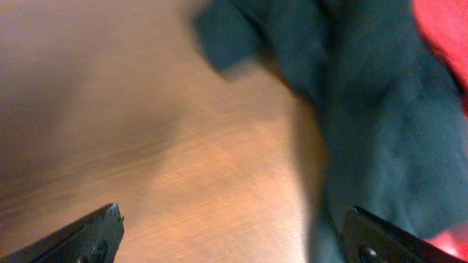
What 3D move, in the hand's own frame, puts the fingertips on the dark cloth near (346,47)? 121 millimetres to the right; 49 millimetres up; 194 millimetres forward
